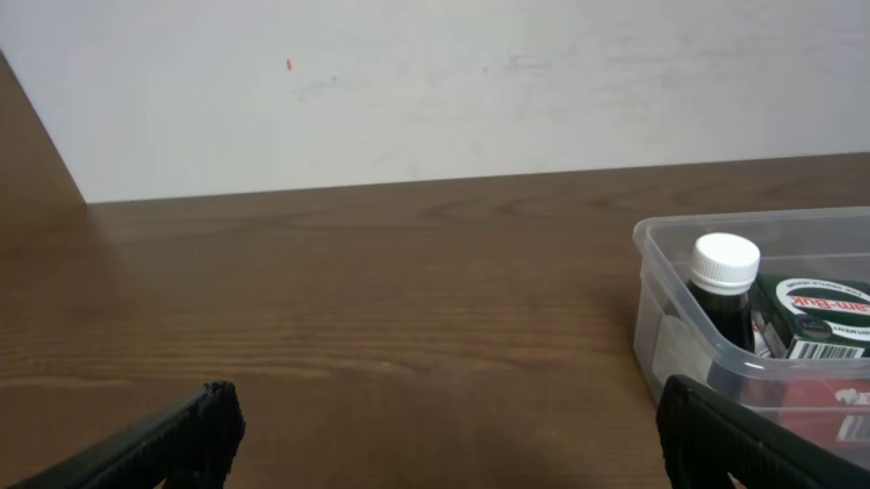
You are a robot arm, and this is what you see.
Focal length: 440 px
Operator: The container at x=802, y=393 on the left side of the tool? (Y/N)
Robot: N
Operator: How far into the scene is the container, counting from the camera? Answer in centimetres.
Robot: 19.5 cm
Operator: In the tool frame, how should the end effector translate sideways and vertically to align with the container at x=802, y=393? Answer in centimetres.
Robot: right 16.4 cm / down 7.3 cm
